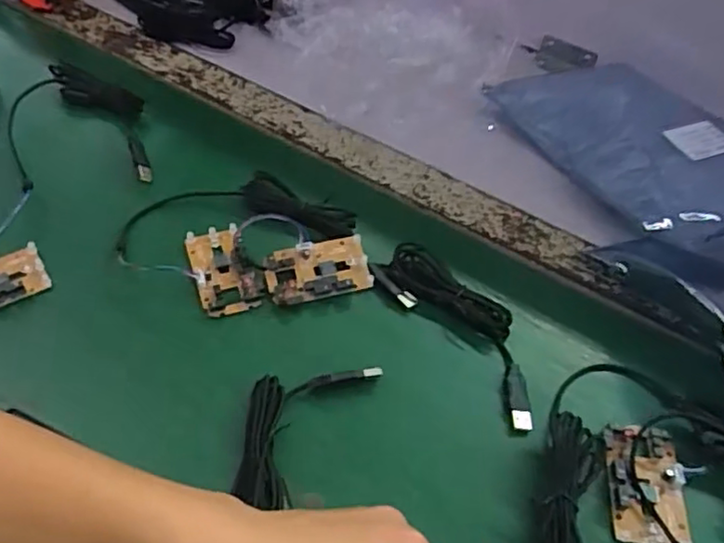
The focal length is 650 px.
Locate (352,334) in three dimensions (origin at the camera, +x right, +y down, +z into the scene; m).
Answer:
(-0.007, 0.047, 0.486)

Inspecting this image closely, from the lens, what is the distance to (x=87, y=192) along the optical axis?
0.54 metres

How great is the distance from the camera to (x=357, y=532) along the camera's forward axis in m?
0.31

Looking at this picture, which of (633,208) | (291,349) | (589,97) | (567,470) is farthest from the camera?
(589,97)

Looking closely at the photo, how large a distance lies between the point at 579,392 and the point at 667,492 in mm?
80

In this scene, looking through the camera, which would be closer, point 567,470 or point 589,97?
point 567,470

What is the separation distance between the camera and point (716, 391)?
1.528 ft

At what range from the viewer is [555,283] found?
0.53 m

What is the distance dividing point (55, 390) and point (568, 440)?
1.142 feet

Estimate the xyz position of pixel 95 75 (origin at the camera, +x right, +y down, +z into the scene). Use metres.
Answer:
(-0.262, -0.192, 0.618)

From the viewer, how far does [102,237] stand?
1.686 ft

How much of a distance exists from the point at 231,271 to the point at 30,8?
0.45m

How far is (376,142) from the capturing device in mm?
614

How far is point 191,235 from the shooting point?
20.14 inches

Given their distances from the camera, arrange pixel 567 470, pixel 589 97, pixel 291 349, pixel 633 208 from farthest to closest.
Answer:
pixel 589 97 > pixel 633 208 > pixel 291 349 > pixel 567 470

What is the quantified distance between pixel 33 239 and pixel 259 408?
0.812ft

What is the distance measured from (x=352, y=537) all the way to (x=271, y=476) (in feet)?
0.33

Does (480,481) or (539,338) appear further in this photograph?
(539,338)

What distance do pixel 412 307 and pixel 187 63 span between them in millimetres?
366

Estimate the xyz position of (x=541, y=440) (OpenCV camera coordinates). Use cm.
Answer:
(12.0, 11.4, 44.5)

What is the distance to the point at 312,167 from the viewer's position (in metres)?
0.58

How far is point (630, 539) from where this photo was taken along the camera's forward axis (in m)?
0.40
